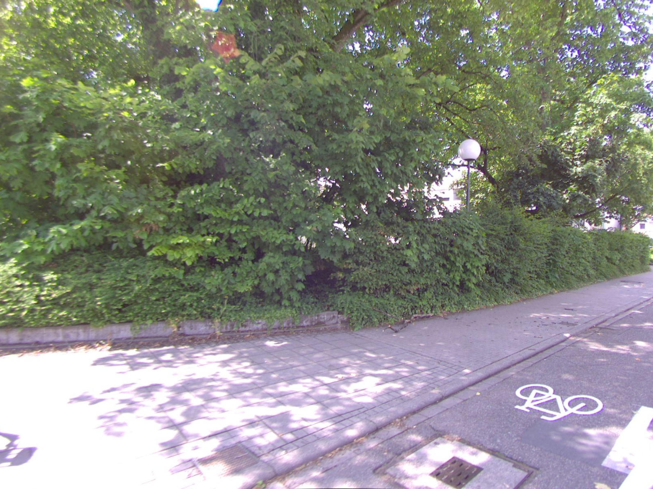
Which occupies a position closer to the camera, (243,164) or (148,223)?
(148,223)

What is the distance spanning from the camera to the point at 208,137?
544 cm

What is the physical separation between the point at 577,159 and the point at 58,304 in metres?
16.3

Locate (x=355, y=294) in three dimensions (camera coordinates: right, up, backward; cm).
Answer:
(49, -81, -685)

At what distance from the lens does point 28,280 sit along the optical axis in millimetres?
5195

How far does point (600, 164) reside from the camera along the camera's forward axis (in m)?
15.0

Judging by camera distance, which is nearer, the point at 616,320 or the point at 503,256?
the point at 616,320

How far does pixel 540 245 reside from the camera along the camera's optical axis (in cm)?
1082

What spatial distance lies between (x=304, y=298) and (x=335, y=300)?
0.52 m

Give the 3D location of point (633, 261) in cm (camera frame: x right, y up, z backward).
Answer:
(1491, -77, -1901)

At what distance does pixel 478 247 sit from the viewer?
8.49m

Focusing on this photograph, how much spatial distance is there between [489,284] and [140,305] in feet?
24.7

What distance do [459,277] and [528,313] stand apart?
1.59 meters

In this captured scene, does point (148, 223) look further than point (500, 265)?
No

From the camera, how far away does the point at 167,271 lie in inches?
223

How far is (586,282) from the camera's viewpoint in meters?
13.7

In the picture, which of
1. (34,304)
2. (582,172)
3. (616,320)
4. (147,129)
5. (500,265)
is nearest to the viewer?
(34,304)

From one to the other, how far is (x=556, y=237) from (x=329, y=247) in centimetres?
901

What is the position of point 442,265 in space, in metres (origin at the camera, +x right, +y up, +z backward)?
(2.45, -0.43, -8.45)

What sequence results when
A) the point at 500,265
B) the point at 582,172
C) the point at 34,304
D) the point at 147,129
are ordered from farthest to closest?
the point at 582,172
the point at 500,265
the point at 147,129
the point at 34,304

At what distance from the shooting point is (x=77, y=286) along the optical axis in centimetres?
528

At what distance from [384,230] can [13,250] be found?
17.1 feet

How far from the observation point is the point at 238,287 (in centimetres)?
575
